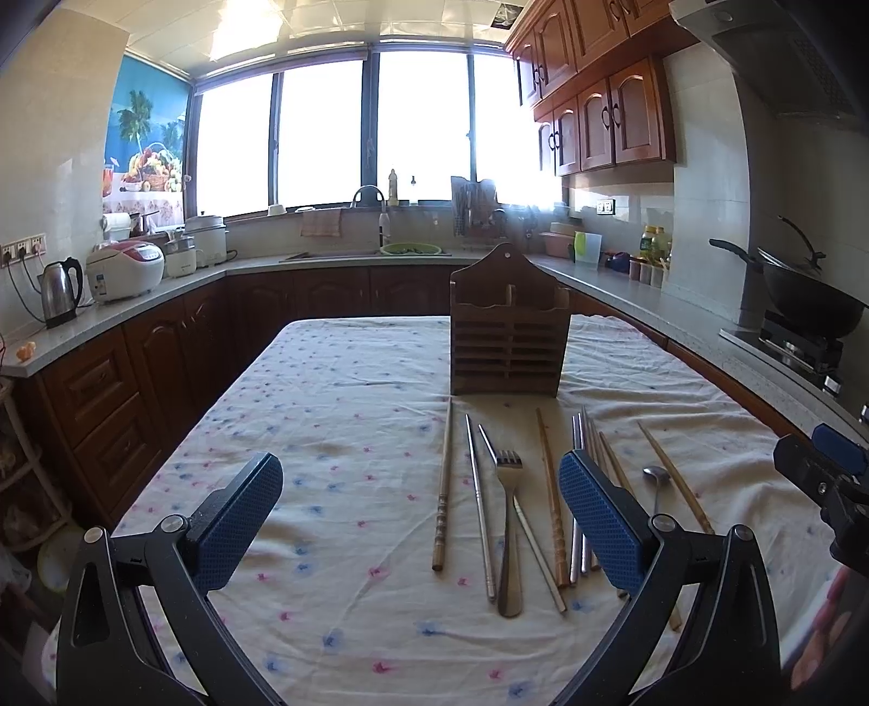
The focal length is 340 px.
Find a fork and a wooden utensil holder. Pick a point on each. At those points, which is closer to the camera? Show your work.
Fork: pixel (509, 533), depth ~ 21.6 cm
Wooden utensil holder: pixel (509, 332), depth ~ 37.9 cm
Compare the depths: 21.6 < 37.9
Closer to the camera: fork
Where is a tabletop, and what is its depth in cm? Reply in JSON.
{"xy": [337, 380], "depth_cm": 44.5}
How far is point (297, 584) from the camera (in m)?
0.172
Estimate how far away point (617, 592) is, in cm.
15.2
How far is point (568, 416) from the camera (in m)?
0.360
